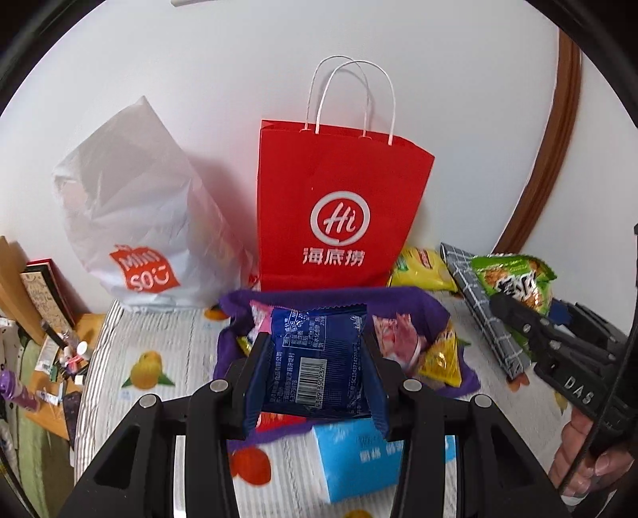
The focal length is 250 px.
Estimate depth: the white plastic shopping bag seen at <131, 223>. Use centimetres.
About 21.2 centimetres
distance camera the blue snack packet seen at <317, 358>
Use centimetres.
About 10.9 centimetres
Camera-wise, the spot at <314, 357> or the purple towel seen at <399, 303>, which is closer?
The spot at <314, 357>
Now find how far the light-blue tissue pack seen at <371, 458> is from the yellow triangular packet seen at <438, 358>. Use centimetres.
About 16.6 centimetres
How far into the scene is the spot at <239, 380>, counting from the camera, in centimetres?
About 8.4 centimetres
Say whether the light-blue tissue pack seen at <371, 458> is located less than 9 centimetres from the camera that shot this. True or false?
False
